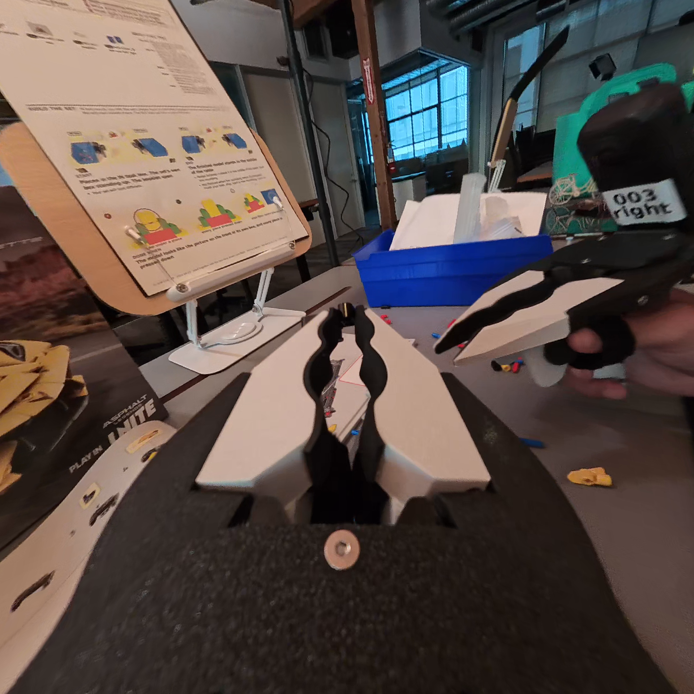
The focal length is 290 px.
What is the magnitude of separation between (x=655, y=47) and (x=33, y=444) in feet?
24.486

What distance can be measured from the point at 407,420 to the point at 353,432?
0.202 m

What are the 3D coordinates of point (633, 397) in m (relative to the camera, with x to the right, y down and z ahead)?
(0.247, 0.043, 0.251)

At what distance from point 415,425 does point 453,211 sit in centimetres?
58.2

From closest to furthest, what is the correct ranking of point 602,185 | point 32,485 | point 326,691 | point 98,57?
1. point 326,691
2. point 602,185
3. point 32,485
4. point 98,57

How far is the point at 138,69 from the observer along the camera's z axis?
401mm

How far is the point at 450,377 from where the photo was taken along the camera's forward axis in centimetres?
9.5

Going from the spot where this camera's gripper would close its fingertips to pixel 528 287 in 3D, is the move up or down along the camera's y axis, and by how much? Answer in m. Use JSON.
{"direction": "up", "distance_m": 0.027}

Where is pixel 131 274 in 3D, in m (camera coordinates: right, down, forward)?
(-0.259, -0.088, 0.350)

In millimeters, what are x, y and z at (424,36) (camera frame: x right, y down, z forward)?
(1148, -4618, 4333)

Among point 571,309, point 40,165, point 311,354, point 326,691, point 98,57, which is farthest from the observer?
point 98,57

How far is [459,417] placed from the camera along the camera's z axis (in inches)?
3.15

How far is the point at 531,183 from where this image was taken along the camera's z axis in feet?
7.510

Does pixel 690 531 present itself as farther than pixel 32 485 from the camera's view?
No

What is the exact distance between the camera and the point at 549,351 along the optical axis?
182 millimetres

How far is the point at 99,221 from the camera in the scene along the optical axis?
1.114 ft

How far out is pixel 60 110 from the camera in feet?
1.099

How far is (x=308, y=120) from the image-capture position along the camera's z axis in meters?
0.700

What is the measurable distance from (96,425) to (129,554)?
13.09 inches

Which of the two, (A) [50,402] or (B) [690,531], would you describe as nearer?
(B) [690,531]

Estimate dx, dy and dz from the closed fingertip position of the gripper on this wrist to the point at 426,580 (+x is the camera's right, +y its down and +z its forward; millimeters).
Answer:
(13, 51, -107)

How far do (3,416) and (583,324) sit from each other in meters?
0.433

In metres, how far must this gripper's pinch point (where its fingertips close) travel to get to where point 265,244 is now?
0.372

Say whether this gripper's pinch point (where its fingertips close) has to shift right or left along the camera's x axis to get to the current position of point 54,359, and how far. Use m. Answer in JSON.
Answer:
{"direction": "left", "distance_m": 0.271}

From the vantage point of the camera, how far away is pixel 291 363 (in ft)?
0.331

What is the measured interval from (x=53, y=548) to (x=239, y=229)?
406 mm

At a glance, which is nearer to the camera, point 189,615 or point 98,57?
point 189,615
